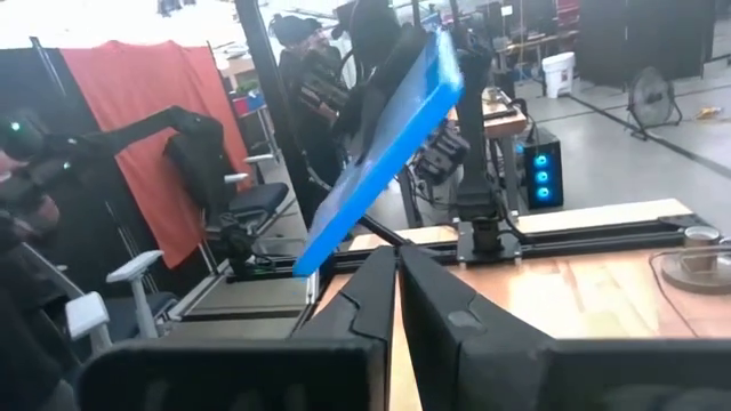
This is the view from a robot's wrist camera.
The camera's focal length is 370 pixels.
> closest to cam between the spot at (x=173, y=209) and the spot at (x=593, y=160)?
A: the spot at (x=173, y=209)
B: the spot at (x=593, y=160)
A
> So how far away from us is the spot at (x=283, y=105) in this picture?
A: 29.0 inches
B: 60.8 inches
A
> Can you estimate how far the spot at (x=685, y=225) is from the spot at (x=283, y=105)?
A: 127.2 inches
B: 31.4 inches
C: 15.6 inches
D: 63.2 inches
B
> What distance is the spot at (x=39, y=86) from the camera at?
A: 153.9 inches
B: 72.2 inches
B
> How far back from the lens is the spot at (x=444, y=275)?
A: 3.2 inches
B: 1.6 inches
A
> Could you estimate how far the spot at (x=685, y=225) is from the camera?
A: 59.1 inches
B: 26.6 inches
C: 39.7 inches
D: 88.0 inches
B
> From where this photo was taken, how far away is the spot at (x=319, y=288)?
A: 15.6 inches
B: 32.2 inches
B
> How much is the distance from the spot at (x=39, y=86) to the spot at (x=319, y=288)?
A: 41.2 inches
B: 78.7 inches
B
